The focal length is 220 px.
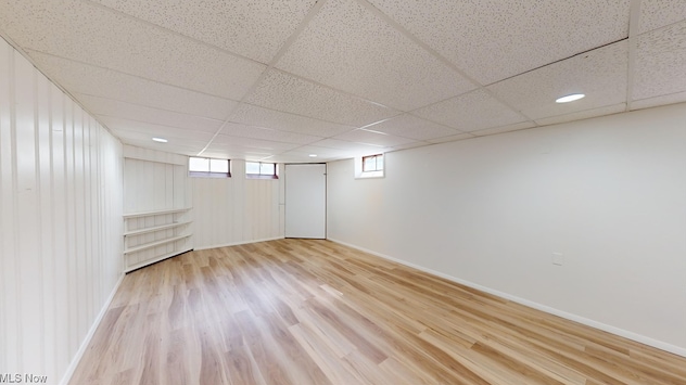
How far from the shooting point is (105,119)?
2288 millimetres

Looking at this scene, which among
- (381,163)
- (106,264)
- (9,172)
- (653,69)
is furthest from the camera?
(381,163)

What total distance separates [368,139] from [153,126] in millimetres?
2683

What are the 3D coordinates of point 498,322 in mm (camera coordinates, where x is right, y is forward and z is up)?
(1661, 2318, -1393)

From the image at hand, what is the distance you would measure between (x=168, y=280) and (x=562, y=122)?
5.61m

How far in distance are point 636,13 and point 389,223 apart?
3.80 m

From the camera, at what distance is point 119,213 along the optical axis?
3.30 m

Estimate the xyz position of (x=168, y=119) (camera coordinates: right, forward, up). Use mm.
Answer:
(-1822, 2275, 757)

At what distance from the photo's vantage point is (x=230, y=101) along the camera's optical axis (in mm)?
1826

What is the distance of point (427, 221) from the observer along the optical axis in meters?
3.77

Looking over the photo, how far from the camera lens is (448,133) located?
294 centimetres

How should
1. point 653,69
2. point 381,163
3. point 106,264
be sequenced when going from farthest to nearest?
point 381,163 > point 106,264 > point 653,69

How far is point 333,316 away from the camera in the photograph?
2.43 meters

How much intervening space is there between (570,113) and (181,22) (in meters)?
3.15

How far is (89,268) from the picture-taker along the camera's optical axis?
2015mm

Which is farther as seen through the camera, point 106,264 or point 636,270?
point 106,264

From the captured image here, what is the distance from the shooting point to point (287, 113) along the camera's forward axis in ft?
6.95

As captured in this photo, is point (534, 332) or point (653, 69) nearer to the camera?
point (653, 69)

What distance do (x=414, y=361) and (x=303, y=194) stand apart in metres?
4.89

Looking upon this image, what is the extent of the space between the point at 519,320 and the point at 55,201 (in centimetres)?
417

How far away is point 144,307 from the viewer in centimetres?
256

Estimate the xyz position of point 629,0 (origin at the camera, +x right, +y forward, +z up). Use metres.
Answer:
(1.12, 0.86, 0.75)

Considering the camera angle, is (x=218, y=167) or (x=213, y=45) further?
(x=218, y=167)
